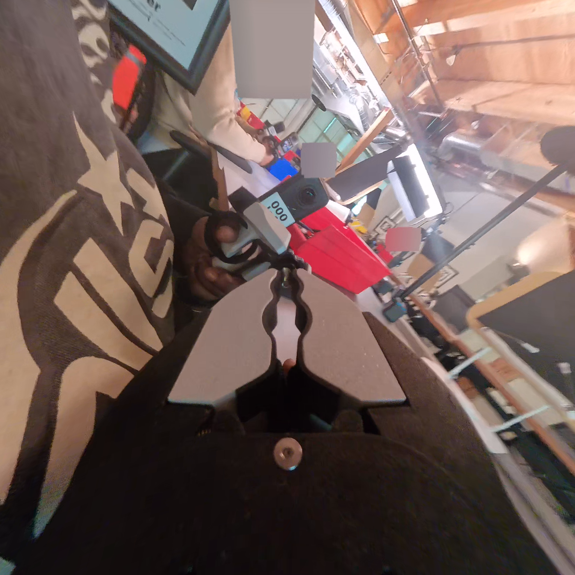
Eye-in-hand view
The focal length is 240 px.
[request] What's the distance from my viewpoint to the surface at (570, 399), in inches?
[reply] 18.2 inches
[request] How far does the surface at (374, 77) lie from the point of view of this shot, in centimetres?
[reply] 414.4 centimetres
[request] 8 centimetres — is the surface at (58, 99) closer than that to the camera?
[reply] nope
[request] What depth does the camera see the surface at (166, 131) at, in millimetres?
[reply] 863 millimetres
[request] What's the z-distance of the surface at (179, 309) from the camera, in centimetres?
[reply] 19.2 centimetres
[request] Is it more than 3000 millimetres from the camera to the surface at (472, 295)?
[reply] yep
